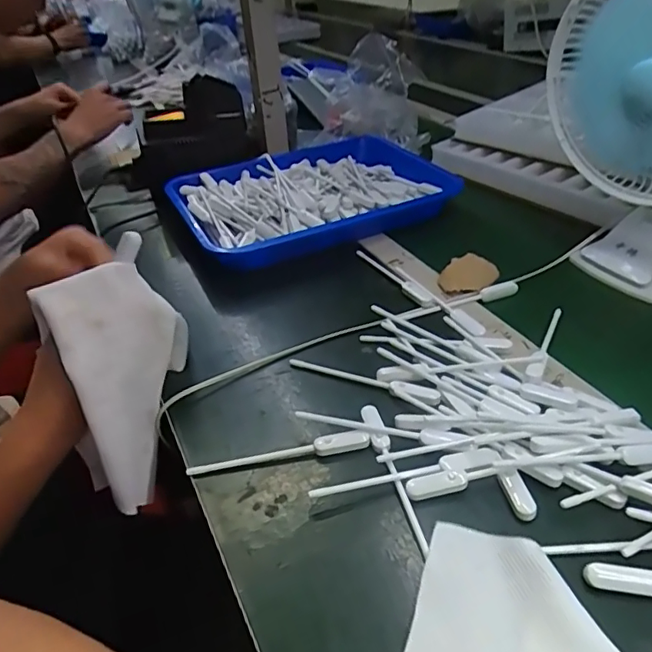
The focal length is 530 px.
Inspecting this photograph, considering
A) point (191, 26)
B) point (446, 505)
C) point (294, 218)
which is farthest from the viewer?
point (191, 26)

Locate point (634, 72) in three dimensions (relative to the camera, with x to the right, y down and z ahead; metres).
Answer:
(0.271, -0.223, 0.464)

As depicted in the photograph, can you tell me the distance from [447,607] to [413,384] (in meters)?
0.184

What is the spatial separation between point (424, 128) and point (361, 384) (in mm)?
588

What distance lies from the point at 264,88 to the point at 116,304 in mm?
561

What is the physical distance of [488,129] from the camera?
854 millimetres

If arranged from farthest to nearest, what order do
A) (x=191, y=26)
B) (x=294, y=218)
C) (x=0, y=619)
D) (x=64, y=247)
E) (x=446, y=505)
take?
1. (x=191, y=26)
2. (x=294, y=218)
3. (x=64, y=247)
4. (x=446, y=505)
5. (x=0, y=619)

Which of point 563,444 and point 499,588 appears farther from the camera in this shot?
point 563,444

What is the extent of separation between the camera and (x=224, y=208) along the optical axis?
0.698m

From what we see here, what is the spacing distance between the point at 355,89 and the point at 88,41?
197.7cm

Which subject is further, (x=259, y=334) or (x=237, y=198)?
(x=237, y=198)

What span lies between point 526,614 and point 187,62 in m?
1.594

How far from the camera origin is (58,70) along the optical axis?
2.403m

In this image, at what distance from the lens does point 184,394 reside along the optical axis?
473 mm

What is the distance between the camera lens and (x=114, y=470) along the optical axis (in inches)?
16.36

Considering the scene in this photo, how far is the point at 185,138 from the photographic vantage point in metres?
0.811

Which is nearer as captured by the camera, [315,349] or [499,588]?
[499,588]

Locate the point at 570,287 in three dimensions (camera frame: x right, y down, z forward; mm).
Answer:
(267, -42, 577)

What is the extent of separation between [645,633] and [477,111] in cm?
77.9

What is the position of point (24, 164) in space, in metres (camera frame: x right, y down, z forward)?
(-0.508, -0.272, 0.893)

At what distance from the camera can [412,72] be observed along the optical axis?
3.096 ft

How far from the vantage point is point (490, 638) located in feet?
0.999

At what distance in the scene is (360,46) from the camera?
900 mm
